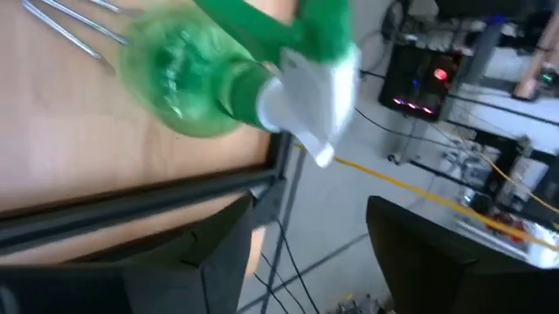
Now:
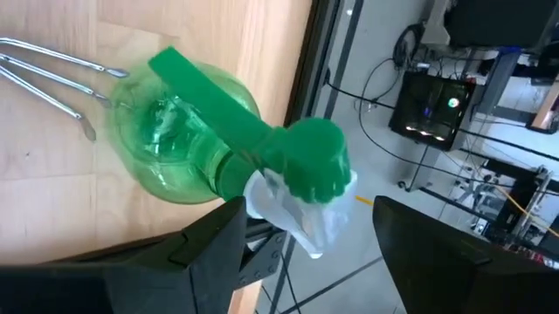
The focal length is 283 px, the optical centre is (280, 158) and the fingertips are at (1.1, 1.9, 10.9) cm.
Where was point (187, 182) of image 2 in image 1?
[202, 113]
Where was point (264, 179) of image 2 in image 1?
[279, 78]
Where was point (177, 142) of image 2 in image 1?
[190, 75]
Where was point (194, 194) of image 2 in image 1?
[209, 125]
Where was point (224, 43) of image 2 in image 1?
out of view
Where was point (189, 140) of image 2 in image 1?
[201, 73]
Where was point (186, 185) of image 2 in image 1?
[202, 116]
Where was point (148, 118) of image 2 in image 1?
[162, 55]
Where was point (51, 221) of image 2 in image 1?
[76, 159]
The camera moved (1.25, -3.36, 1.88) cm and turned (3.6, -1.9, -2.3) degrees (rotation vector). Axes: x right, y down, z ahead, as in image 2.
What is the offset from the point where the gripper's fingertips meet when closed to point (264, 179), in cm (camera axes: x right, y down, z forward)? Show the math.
Same point in image 1: (279, 78)
Lens distortion: small
Corrected for the turn = (279, 78) rotated by (-3.6, 1.9, 2.3) degrees = (291, 97)
Parallax in y = 97 - 179 = -82 px
Pixels from centre = 97 - 158 = -61 px
Depth = (focal length * move down - pixels from centre * move ahead) / parallax = (283 * (-3.36) - (-61) * 1.88) / (-82) = (-950.88 - (-114.68)) / (-82) = -836.2 / (-82) = 10.2 cm
Right of the camera = (x - centre x) * depth / focal length = (264 - 280) * 10.2 / 283 = -0.6 cm
Down from the camera = (y - centre y) * depth / focal length = (179 - 158) * 10.2 / 283 = 0.8 cm
Offset = (right, down, depth) - fingertips = (-0.6, 0.8, 10.2) - (1.1, 1.9, 10.9) = (-1.7, -1.1, -0.7) cm
Would the fingertips close on that exact spot? maybe
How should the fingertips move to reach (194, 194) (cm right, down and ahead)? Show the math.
Same point in image 1: (209, 125)
Lens distortion: small
Corrected for the turn = (209, 125) rotated by (-3.6, 1.9, 2.3) degrees = (220, 141)
Parallax in y = 141 - 194 = -53 px
Pixels from centre = 141 - 158 = -17 px
Depth = (focal length * move down - pixels from centre * move ahead) / parallax = (283 * (-3.36) - (-17) * 1.88) / (-53) = (-950.88 - (-31.96)) / (-53) = -918.92 / (-53) = 17.3 cm
Right of the camera = (x - centre x) * depth / focal length = (194 - 280) * 17.3 / 283 = -5.3 cm
Down from the camera = (y - centre y) * depth / focal length = (194 - 158) * 17.3 / 283 = 2.2 cm
Offset = (right, down, depth) - fingertips = (-5.3, 2.2, 17.3) - (1.1, 1.9, 10.9) = (-6.4, 0.3, 6.4) cm
Would the fingertips close on that exact spot? no
